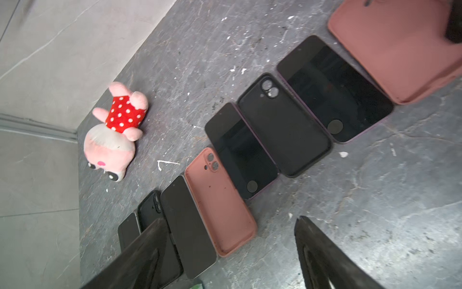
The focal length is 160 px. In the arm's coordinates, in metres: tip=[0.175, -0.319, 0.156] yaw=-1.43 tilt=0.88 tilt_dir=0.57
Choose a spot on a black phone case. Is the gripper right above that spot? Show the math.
Black phone case: at (296, 141)
Where the gripper would land: (279, 208)
Gap right in the image ≈ 0.032 m
Gap up in the image ≈ 0.085 m
Image right, in the arm's axes = (cos(yaw), sin(yaw)) = (cos(-1.43), sin(-1.43)) = (0.140, -0.990)
Image up, in the arm's axes = (-sin(yaw), cos(yaw)) = (0.990, 0.140)
Move = gap right · image right + gap up · image up = 0.032 · (0.140, -0.990) + 0.085 · (0.990, 0.140) = (0.089, -0.020) m
Target = tip + move = (0.175, -0.319) + (0.089, -0.020) = (0.264, -0.339) m
Distance to move = √(0.089² + (-0.020)²) = 0.091 m
Lined up (within 0.02 m)? 0.091 ≥ 0.02, so no
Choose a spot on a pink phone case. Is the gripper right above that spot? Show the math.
Pink phone case: at (228, 219)
Where the gripper would land: (279, 208)
Gap right in the image ≈ -0.078 m
Gap up in the image ≈ -0.017 m
Image right, in the arm's axes = (cos(yaw), sin(yaw)) = (cos(-1.43), sin(-1.43)) = (0.140, -0.990)
Image up, in the arm's axes = (-sin(yaw), cos(yaw)) = (0.990, 0.140)
Move = gap right · image right + gap up · image up = -0.078 · (0.140, -0.990) + (-0.017) · (0.990, 0.140) = (-0.028, 0.075) m
Target = tip + move = (0.175, -0.319) + (-0.028, 0.075) = (0.147, -0.244) m
Distance to move = √((-0.028)² + 0.075²) = 0.080 m
Lined up (within 0.02 m)? 0.080 ≥ 0.02, so no
